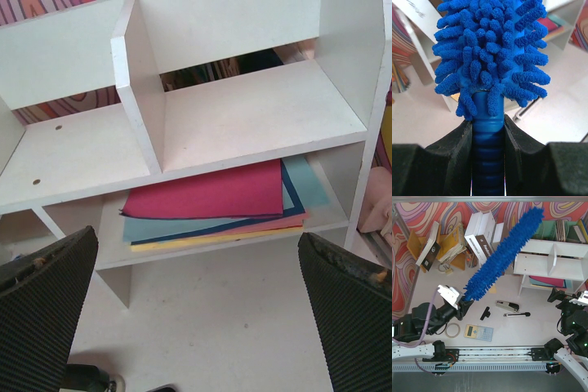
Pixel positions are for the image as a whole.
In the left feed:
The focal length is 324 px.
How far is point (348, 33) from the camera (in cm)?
27.8
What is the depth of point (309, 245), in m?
0.138
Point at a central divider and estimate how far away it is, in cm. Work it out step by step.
Pixel: (140, 90)
Edges: (120, 15), (162, 169)
Size in pixels = sqrt((162 - 120)**2 + (169 - 15)**2) = 160 px
True size ~ 13.4 cm
Depth = focal length * true size / size in pixels = 324 * 13.4 / 160 = 27.1 cm
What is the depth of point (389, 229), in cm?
46.6
